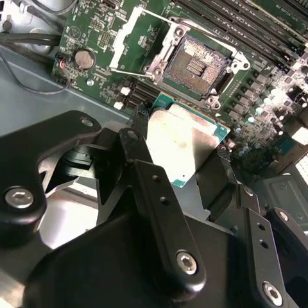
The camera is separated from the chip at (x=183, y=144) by 14.6 cm.
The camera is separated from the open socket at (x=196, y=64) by 27.7 cm.
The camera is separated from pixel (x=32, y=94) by 26.3 cm.
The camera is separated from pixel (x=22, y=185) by 6.7 cm.
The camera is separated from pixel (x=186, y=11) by 24.9 cm.
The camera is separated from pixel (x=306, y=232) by 23.3 cm.
